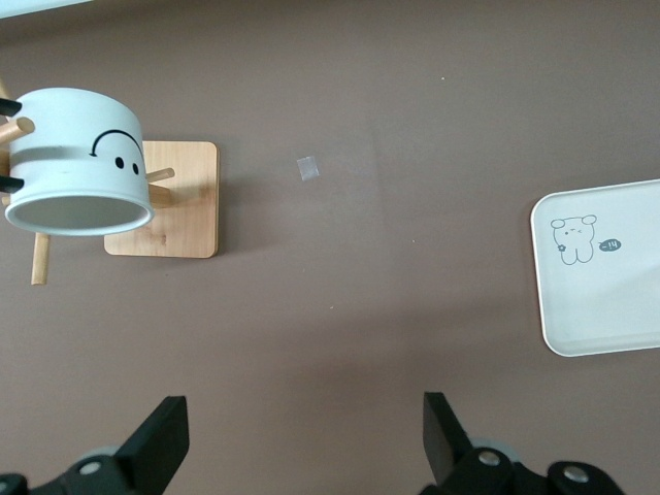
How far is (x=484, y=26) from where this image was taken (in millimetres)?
525

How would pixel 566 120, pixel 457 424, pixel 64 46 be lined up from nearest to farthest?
pixel 457 424 < pixel 566 120 < pixel 64 46

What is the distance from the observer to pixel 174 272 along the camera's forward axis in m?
0.564

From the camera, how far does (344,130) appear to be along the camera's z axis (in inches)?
21.31

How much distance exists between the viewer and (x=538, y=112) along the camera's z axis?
1.725 ft

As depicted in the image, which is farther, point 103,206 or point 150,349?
point 150,349

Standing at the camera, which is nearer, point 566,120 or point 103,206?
point 103,206

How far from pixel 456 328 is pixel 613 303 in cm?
20.9

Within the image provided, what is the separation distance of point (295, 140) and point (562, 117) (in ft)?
1.170

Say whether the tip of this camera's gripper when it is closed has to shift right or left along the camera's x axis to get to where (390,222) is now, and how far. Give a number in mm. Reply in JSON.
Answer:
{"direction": "right", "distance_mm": 87}

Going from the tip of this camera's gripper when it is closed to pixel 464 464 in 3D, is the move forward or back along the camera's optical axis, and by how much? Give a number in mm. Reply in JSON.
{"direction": "back", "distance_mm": 61}

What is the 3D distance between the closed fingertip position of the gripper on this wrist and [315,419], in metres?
0.433

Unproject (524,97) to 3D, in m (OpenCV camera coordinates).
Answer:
(0.253, -0.205, 0.526)

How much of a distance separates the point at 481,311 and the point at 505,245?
0.095 m

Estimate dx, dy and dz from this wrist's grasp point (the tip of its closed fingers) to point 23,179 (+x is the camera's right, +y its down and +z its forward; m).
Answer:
(-0.195, -0.110, 0.098)

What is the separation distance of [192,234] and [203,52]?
25.3 centimetres

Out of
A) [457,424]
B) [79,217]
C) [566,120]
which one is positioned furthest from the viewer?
[566,120]

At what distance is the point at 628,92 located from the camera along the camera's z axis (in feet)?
1.699

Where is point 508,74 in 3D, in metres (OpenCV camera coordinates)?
(0.233, -0.235, 0.526)

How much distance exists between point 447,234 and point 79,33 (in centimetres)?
58.3

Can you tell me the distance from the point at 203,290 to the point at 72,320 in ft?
0.661

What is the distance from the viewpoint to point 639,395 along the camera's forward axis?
1.751 feet

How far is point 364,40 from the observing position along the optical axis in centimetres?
53.4

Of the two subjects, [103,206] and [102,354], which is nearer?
[103,206]

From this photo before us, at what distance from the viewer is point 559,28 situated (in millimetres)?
519

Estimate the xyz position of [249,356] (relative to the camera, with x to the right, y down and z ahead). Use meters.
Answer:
(-0.119, 0.147, 0.562)

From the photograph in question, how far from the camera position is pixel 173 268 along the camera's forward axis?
1.849 feet
